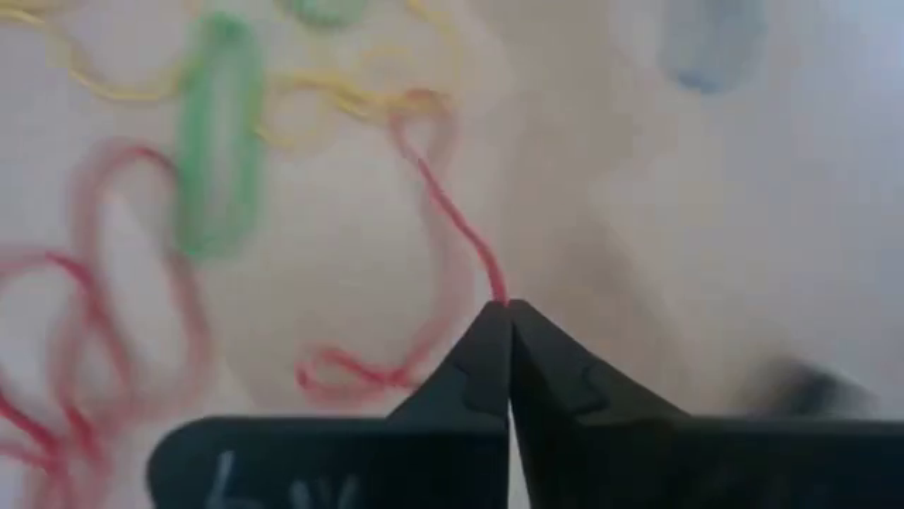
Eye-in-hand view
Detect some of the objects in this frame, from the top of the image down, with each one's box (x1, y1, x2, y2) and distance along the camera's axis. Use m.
yellow string: [256, 0, 465, 150], 0.154 m
yellow string: [0, 7, 184, 102], 0.140 m
green rubber band: [175, 13, 264, 259], 0.148 m

